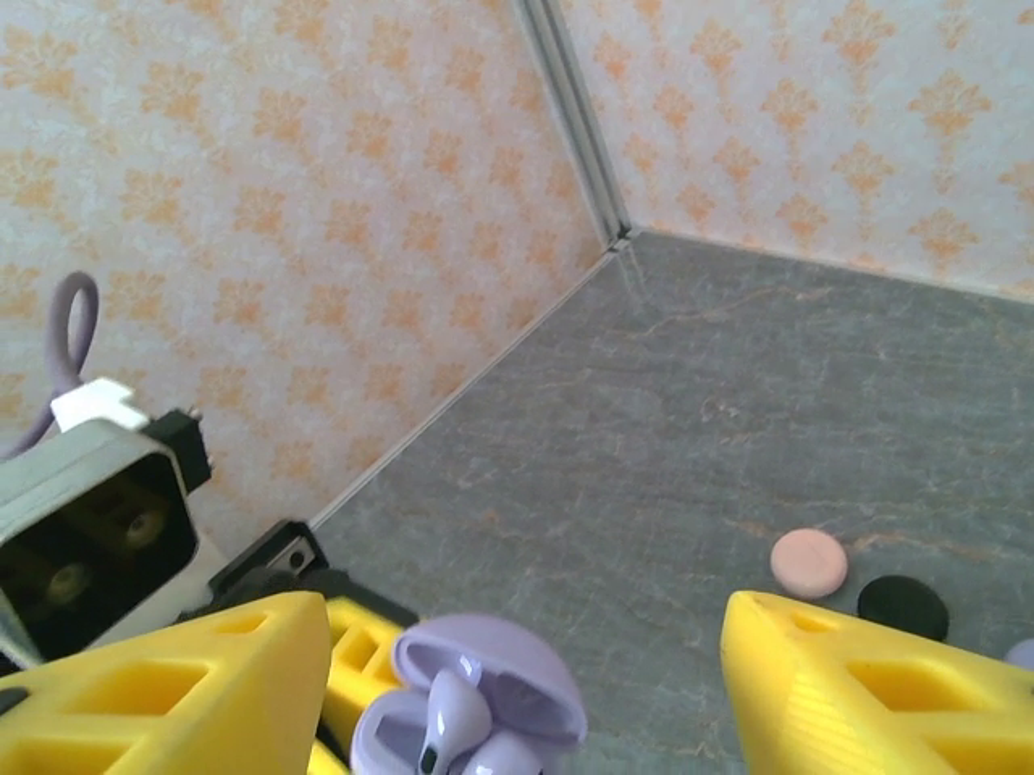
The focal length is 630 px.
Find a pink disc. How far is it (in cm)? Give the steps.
Pixel: (808, 561)
Edge pixels: (784, 588), (834, 538)
Size in the image = √((834 - 784)² + (588 - 538)²) = 71 px
Actual size ≈ 5.0 cm
Depth = focal length · actual size / size in the image = 630 · 5.0 / 71 = 44.4 cm
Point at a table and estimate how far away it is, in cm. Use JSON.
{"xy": [776, 404], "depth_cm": 56.5}
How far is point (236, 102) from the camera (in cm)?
59.3
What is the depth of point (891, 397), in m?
0.522
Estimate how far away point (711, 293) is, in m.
0.712
